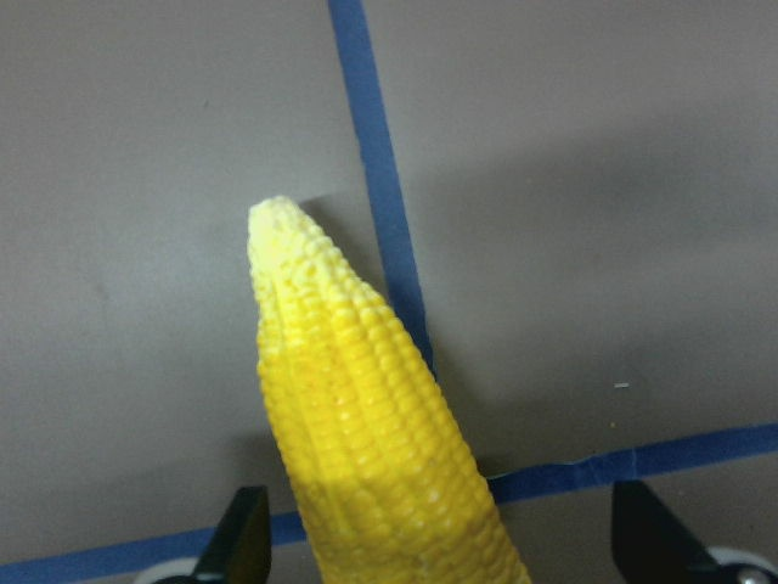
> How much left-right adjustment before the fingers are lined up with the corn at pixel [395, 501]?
1.1 centimetres left.
